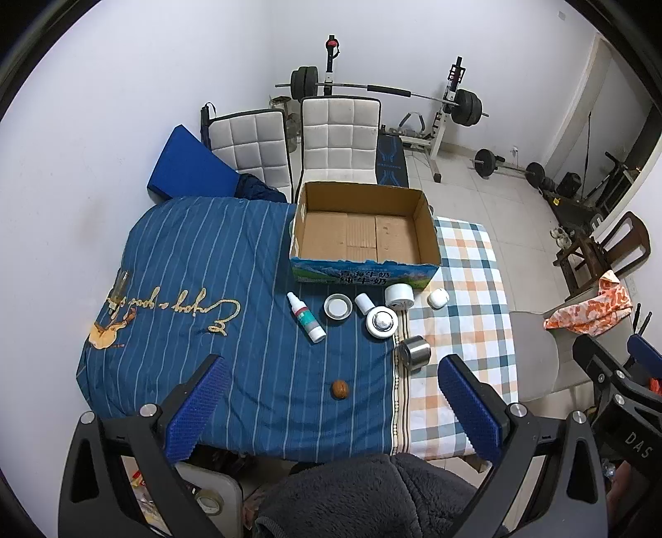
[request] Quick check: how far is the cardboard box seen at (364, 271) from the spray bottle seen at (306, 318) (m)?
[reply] 0.163
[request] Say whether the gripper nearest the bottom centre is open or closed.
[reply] The gripper is open, with its two blue-padded jaws wide apart.
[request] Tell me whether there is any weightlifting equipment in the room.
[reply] Yes, there is weightlifting equipment at the back of the room.
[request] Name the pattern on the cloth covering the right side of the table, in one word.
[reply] Checked
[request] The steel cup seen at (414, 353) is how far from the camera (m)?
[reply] 0.482
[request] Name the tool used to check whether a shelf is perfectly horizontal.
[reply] A spirit level
